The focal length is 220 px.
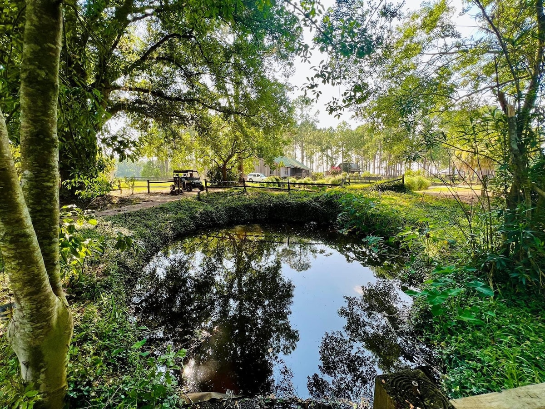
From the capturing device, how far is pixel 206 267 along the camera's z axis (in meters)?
5.18

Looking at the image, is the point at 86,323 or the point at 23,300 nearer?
the point at 23,300

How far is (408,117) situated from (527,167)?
199 centimetres

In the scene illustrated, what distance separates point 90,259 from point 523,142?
597 cm

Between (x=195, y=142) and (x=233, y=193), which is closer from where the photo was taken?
(x=233, y=193)

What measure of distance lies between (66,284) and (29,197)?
2248 mm

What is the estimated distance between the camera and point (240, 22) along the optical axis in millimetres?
5070

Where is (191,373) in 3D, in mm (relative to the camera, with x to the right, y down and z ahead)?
(-894, 1866, 2396)

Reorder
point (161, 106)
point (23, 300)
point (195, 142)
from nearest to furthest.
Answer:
point (23, 300) < point (161, 106) < point (195, 142)

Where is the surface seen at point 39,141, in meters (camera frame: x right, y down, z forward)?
(-1.29, -0.35, 1.20)

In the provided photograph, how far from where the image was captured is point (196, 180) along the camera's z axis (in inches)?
634

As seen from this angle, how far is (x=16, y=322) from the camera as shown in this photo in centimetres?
120

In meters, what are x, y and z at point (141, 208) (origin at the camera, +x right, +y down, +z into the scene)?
(-5.09, 0.15, 8.46)

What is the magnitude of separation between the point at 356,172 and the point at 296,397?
34525 mm

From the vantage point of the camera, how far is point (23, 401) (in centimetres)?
111

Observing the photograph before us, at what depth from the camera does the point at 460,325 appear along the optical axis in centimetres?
249

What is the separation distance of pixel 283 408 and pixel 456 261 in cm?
324

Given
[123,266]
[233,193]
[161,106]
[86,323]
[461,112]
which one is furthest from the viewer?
[233,193]

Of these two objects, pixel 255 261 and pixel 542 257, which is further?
pixel 255 261

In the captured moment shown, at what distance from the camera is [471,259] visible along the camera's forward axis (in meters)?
3.02

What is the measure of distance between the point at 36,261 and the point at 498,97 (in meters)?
4.58

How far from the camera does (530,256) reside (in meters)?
2.23

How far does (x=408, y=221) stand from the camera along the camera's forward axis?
5.79 m
